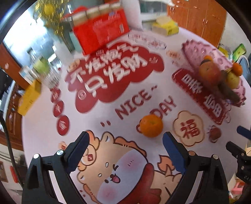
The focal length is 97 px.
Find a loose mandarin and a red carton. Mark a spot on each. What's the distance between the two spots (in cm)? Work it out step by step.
Loose mandarin: at (151, 125), depth ≈ 16.5 cm
Red carton: at (100, 31), depth ≈ 30.1 cm
Difference across the image ≈ 37.4 cm
Depth difference = 30.1 − 16.5 = 13.6 cm
Total distance = √(difference across the image² + depth difference²) = √(37.4² + 13.6²) = 39.8 cm
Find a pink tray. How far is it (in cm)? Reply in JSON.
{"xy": [196, 47], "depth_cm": 22.9}
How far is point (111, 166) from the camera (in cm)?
17.2
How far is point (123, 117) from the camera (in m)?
0.216
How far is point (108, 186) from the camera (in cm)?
15.1
